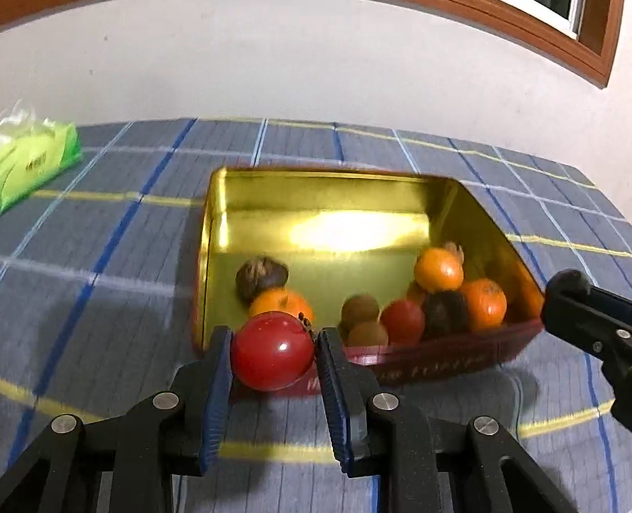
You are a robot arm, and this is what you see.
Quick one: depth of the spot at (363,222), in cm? 31.9
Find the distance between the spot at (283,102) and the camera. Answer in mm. 584
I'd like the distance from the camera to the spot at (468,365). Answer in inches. 8.0
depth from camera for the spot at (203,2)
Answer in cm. 44.0
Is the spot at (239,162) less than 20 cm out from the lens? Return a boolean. false
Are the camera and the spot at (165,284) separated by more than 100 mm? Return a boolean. true
